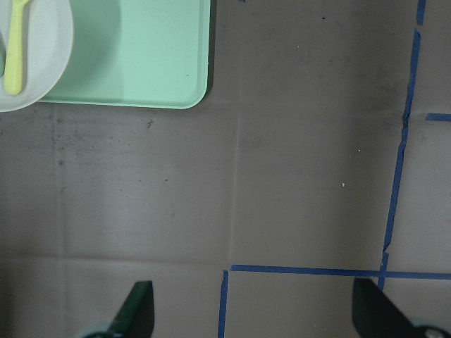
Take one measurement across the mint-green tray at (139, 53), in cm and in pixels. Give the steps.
True size ≈ 17.8 cm
Opposite edges: (72, 49), (208, 54)
Size in the image = √((208 − 72)² + (54 − 49)²) = 136 px
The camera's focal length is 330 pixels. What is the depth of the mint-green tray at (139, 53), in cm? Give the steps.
Distance = focal length × true size / size in the image = 330 × 17.8 / 136 = 43.2 cm
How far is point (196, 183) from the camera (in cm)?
46.5
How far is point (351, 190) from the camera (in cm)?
46.8
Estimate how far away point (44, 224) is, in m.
0.475
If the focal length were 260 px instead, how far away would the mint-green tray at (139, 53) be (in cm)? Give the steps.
Distance = focal length × true size / size in the image = 260 × 17.8 / 136 = 34.0 cm
